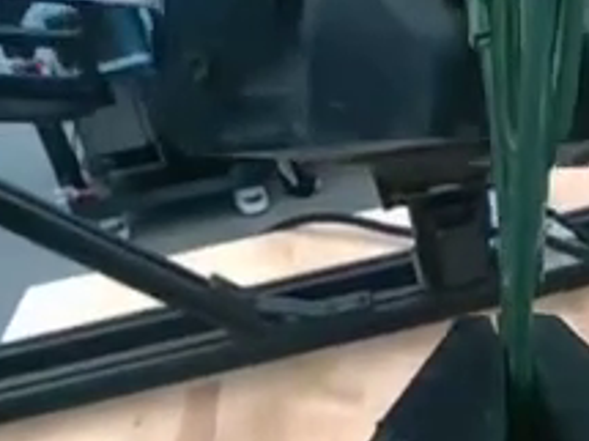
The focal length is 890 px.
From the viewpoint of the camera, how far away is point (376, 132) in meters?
0.117

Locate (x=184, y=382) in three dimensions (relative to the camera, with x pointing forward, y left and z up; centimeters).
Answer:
(61.1, 7.0, -10.8)

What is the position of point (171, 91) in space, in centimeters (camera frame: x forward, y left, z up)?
(15.5, 2.0, 2.2)

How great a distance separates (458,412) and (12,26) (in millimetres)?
129

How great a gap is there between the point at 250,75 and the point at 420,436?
0.308 feet

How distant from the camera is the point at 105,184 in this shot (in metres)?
2.812

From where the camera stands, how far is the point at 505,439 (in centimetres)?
7.5

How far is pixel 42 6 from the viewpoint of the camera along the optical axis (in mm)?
172

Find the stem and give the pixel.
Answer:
(505, 113)

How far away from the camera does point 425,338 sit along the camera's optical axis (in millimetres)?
581

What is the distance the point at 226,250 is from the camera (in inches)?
29.55

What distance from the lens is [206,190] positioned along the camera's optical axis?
272.9 cm

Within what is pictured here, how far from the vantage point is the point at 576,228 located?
23.98 inches

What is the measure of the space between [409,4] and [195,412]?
0.495 metres
